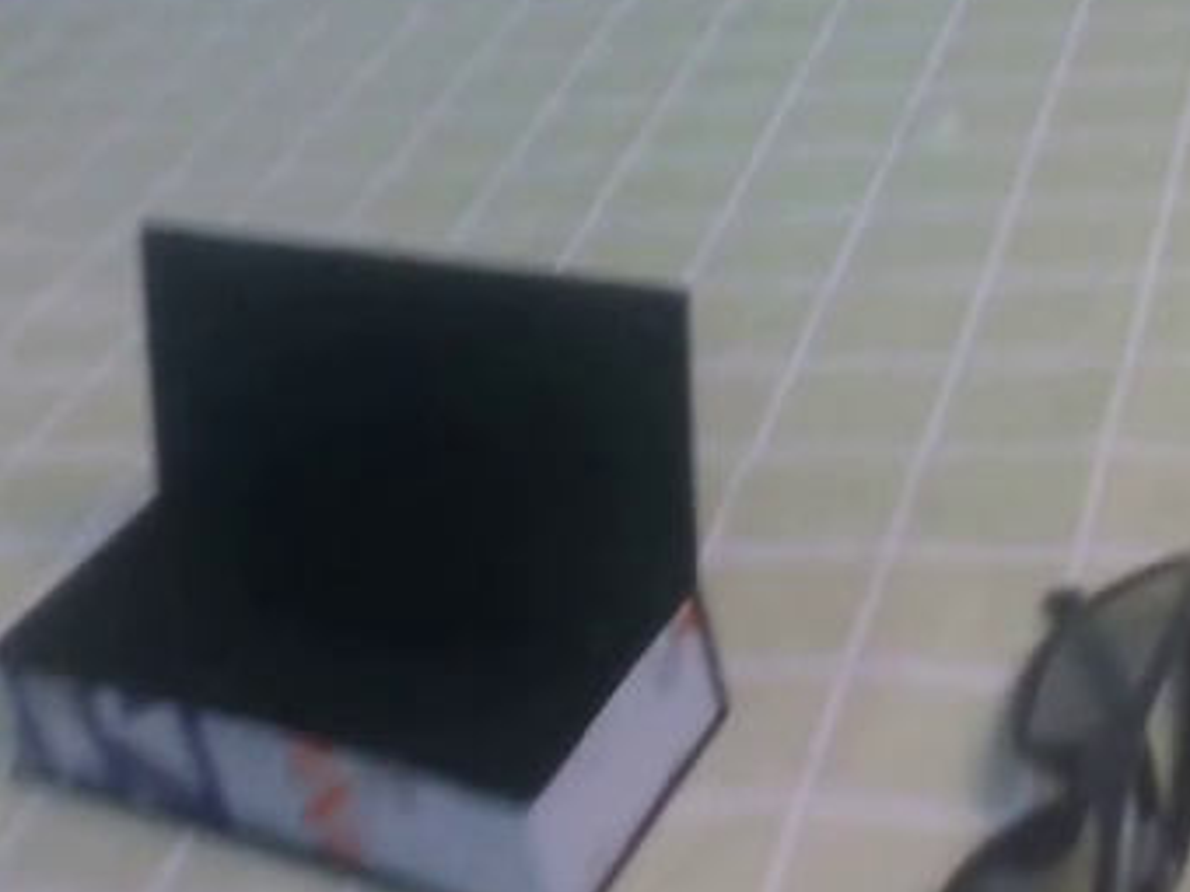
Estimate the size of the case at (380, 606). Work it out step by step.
Physical size: about 13.9 cm
Edges: (299, 854), (492, 266)
Apparent size = sqrt((492 - 299)^2 + (854 - 266)^2) = 619 px
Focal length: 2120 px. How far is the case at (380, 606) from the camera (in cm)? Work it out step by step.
Distance from the camera = focal length * physical size / apparent size = 2120 * 13.9 / 619 = 47.6 cm
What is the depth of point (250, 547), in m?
0.527
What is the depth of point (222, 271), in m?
0.515
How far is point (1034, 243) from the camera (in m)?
0.651
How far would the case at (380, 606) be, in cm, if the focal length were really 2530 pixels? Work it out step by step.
Distance from the camera = focal length * physical size / apparent size = 2530 * 13.9 / 619 = 56.8 cm
